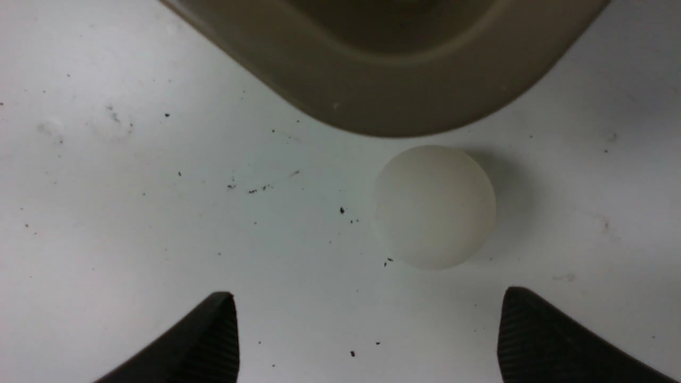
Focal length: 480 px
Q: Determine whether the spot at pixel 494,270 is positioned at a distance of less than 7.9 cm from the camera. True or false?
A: false
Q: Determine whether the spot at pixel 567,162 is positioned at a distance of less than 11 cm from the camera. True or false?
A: false
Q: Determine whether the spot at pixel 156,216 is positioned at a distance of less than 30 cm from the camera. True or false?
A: true
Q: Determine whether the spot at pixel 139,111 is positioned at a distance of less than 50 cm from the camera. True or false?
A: true
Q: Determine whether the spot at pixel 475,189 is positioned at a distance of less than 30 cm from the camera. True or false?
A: true
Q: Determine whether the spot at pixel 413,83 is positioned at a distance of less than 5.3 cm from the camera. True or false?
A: false
